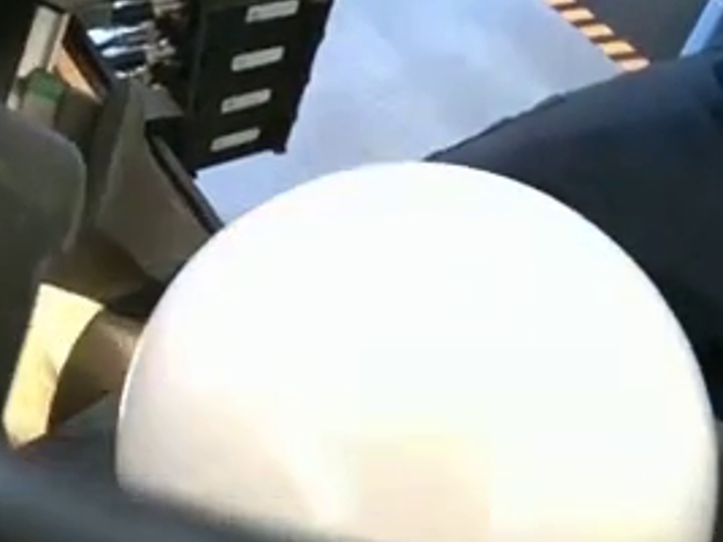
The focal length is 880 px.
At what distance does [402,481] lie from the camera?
7.2 centimetres

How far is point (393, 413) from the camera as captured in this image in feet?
0.241

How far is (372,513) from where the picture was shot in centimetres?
7.2

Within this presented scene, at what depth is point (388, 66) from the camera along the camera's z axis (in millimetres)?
1270

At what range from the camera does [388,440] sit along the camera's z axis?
0.073 meters
